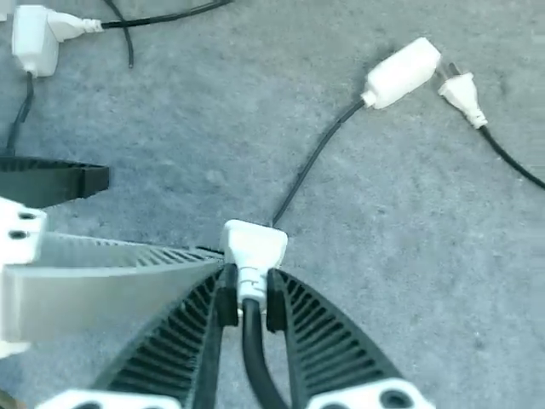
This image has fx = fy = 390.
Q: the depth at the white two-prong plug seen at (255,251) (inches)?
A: It's roughly 5.6 inches from the lens.
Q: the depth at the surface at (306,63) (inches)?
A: It's roughly 12.3 inches from the lens.
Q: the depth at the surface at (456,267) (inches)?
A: It's roughly 9.9 inches from the lens.
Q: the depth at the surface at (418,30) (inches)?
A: It's roughly 12.4 inches from the lens.
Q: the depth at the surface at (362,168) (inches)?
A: It's roughly 11.0 inches from the lens.
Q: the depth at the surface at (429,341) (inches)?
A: It's roughly 9.4 inches from the lens.
